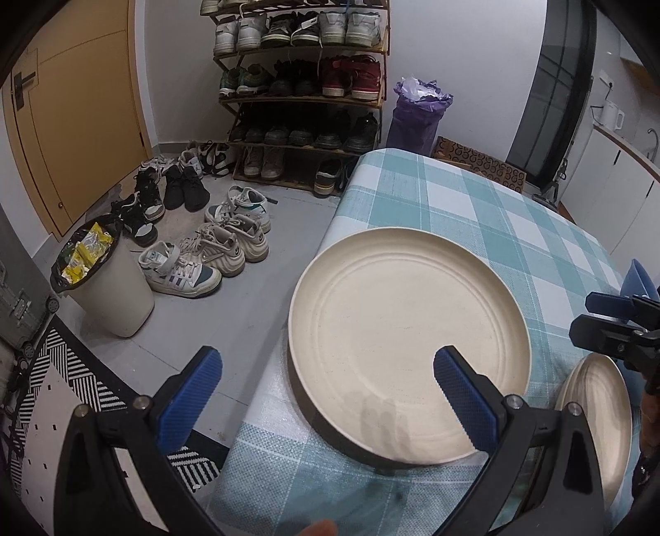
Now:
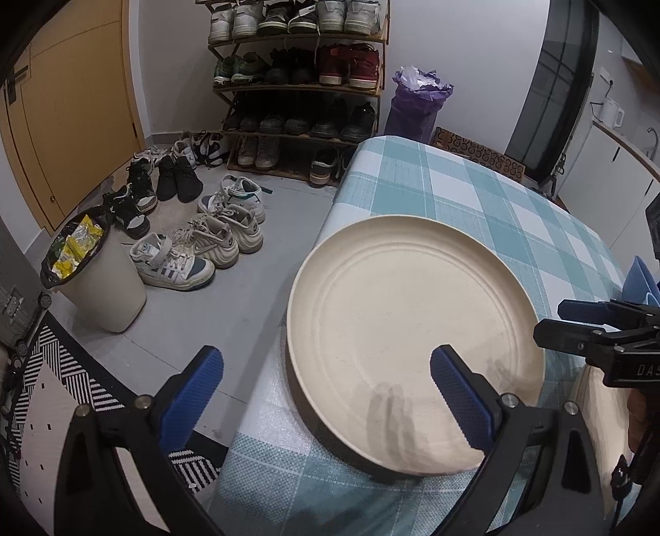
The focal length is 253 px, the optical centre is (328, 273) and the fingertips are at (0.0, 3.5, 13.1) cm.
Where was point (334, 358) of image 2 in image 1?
[331, 357]
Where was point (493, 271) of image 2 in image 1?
[484, 279]
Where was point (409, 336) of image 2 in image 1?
[402, 338]
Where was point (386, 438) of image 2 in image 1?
[378, 430]
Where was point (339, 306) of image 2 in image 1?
[336, 311]
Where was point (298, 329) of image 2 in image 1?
[298, 331]
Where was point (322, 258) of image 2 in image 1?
[321, 267]
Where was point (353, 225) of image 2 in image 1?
[351, 237]
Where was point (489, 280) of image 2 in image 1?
[479, 287]
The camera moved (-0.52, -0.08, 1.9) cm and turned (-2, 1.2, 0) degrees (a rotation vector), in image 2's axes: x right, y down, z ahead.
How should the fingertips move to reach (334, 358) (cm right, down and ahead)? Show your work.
Match in image 1: (331, 357)
Lens distortion: small
With the camera's turn undone = (331, 357) rotated by (2, -1.2, 0) degrees = (326, 347)
Parallax in y = 347 − 358 = -11 px
Pixels from centre = 347 − 273 = 74 px
Depth = (focal length × move down − pixels from centre × move ahead) / parallax = (253 × (-0.08) − 74 × 1.9) / (-11) = (-20.24 − 140.6) / (-11) = -160.84 / (-11) = 14.6 cm
Right of the camera ≈ 0.4 cm
Down from the camera ≈ 5.1 cm
Offset = (right, down, depth) − fingertips = (0.4, 5.1, 14.6) − (0.0, 3.5, 13.1) = (0.4, 1.6, 1.5) cm
Is that point where the fingertips would close? no
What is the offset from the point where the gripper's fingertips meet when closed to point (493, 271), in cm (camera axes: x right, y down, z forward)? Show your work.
Match in image 1: (484, 279)
Lens distortion: too large to triangulate
Depth ≈ 19.1 cm
Right of the camera ≈ 14.7 cm
Down from the camera ≈ -0.2 cm
Offset = (right, down, depth) − fingertips = (14.7, -0.2, 19.1) − (0.0, 3.5, 13.1) = (14.7, -3.7, 6.0) cm
Is that point where the fingertips would close? no
